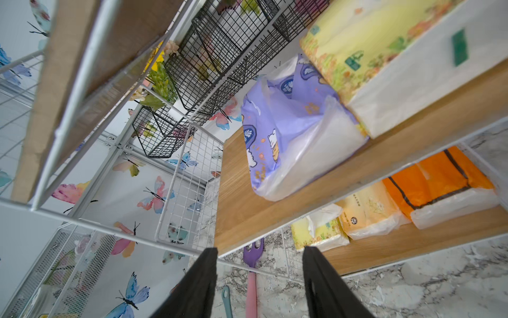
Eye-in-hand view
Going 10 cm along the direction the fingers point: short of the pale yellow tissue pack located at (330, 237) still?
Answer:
yes
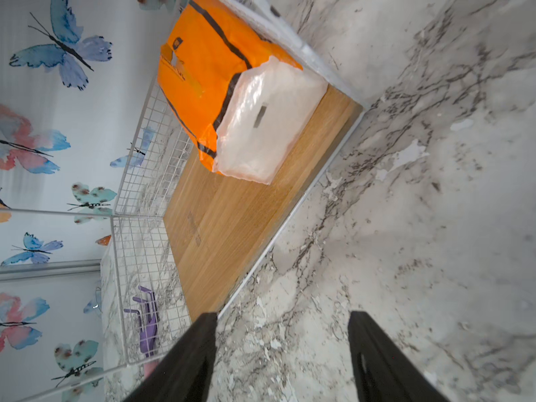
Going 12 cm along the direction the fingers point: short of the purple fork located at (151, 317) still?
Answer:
yes
